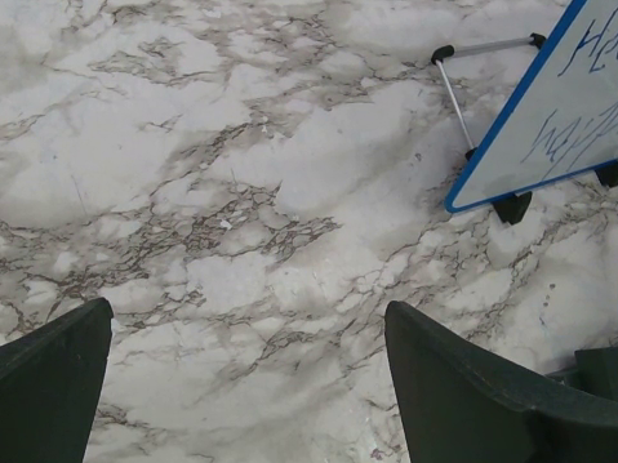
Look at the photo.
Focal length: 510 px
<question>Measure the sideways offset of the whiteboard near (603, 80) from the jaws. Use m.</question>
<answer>right by 0.234</answer>
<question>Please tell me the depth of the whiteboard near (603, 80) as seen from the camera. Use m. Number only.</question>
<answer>0.341</answer>
